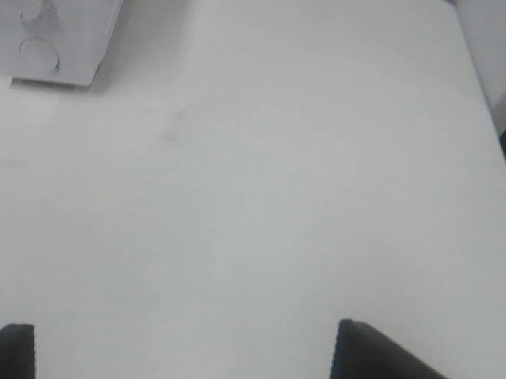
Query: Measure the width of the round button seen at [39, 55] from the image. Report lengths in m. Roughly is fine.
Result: 0.04 meters
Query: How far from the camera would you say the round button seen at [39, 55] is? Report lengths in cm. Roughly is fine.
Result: 47 centimeters
